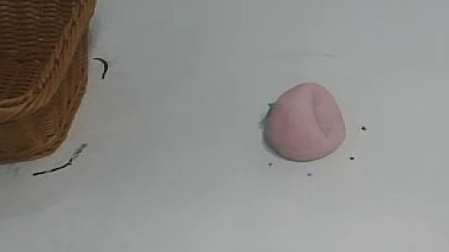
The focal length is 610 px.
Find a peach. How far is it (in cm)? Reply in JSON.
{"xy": [305, 123], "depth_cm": 47.0}
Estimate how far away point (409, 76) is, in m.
0.548
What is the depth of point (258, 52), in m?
0.587
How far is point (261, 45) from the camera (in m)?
0.596
